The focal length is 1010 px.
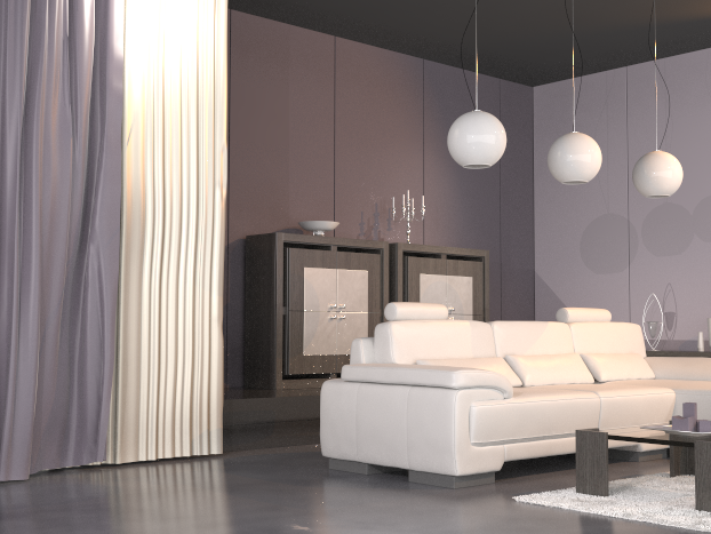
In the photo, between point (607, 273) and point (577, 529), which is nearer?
point (577, 529)

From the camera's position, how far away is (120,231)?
526 centimetres

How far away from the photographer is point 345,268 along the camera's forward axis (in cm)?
733

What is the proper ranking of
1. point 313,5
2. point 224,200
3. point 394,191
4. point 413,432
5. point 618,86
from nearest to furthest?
point 413,432 → point 224,200 → point 313,5 → point 394,191 → point 618,86

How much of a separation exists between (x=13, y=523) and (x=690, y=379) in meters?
4.27

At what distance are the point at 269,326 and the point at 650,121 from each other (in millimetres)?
3889

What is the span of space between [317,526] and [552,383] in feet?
8.25

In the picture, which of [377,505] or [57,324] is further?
[57,324]

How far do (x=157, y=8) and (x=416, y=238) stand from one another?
3557mm

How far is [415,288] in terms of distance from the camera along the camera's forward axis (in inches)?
307

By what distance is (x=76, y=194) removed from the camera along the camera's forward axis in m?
4.96

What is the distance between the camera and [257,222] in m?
7.32

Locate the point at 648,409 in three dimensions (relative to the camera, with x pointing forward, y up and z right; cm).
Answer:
(552, -77, 158)

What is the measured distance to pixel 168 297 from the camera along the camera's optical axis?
5.45m

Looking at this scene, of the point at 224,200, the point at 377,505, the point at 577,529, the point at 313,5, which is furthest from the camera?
the point at 313,5

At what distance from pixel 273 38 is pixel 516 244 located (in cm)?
314

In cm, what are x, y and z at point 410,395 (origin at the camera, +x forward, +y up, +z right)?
(471, -59, 26)

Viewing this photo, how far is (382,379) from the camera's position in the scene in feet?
15.9

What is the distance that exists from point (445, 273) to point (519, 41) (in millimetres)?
1935

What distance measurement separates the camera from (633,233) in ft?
28.6

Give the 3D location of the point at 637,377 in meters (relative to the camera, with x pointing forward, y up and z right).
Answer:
(6.34, -0.69, 1.75)

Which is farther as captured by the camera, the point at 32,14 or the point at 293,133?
the point at 293,133

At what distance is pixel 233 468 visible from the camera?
5.15 metres
